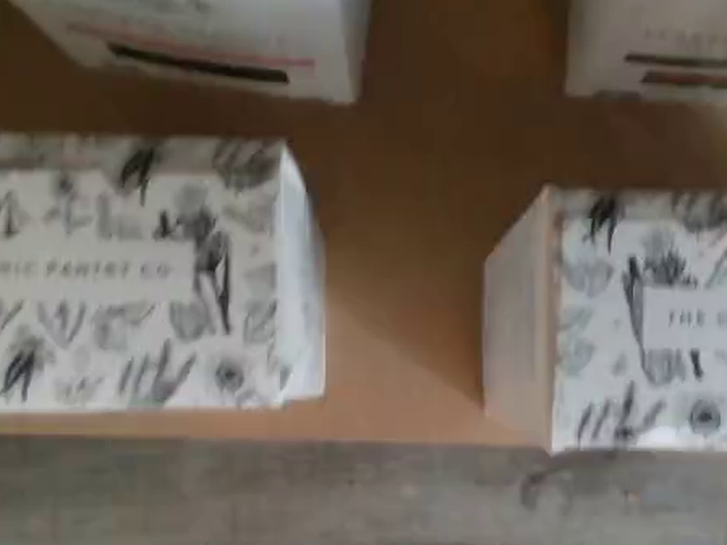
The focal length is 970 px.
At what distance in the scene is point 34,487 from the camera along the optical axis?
479 mm

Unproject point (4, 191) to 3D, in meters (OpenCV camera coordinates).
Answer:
(-0.084, -0.019, 0.234)

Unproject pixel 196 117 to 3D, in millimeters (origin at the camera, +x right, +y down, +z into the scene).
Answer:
(-72, -67, 424)

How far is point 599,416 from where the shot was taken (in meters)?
0.227

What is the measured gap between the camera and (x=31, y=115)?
428 millimetres

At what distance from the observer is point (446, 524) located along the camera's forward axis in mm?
474

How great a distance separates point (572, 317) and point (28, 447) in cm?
33.8

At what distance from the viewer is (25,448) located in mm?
482

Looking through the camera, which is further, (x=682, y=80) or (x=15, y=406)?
(x=682, y=80)

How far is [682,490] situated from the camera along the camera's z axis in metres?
0.475

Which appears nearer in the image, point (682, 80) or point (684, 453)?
point (682, 80)

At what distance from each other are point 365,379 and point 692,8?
195 millimetres

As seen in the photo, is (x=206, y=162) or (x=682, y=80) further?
(x=682, y=80)

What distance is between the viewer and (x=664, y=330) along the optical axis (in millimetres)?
226

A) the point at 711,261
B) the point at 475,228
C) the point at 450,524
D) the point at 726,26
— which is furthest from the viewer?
the point at 450,524

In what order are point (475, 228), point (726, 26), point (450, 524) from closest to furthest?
point (726, 26)
point (475, 228)
point (450, 524)

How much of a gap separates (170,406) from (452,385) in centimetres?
19.8

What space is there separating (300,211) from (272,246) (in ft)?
0.095

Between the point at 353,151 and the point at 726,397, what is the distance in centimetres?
23.0

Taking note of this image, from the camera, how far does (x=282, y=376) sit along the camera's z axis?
0.763 feet

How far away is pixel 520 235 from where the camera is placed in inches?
11.20

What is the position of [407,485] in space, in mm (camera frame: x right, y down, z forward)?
(21, 105, 477)
